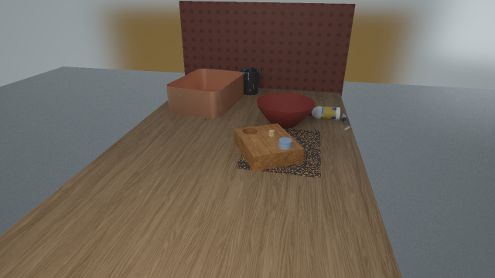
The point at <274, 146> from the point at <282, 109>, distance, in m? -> 0.374 meters
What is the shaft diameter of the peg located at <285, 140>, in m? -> 0.039 meters
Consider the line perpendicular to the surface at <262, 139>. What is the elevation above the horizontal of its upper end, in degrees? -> 90°
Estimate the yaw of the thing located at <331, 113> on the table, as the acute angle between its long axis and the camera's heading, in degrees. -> 82°
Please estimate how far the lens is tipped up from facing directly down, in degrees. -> 64°
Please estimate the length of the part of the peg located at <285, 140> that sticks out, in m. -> 0.023 meters
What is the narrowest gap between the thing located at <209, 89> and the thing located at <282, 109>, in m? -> 0.153 meters
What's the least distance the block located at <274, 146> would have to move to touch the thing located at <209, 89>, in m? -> 0.235 meters
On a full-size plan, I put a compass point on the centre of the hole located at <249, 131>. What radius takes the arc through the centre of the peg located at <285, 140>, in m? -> 0.155 meters
